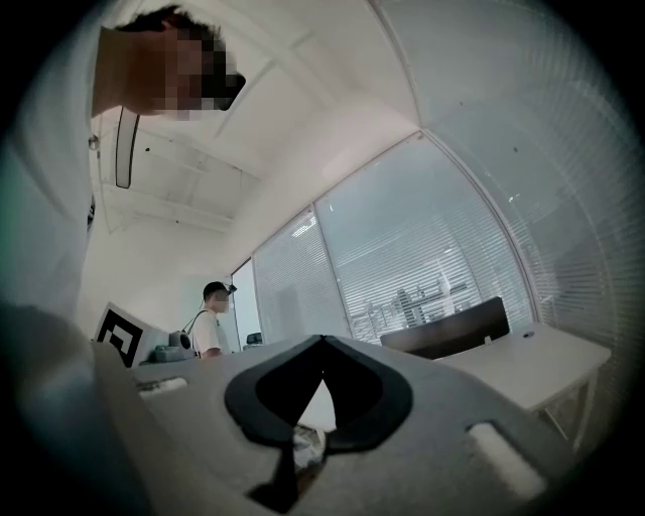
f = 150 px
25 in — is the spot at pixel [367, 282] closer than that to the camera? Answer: Nope
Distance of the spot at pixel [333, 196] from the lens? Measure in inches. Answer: That's 53.5 in.
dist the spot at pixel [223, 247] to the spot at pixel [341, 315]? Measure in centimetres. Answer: They're about 259.4 cm apart.
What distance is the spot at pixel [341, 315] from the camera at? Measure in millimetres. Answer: It's roughly 1140 mm from the lens.
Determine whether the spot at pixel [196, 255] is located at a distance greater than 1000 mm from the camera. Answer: Yep
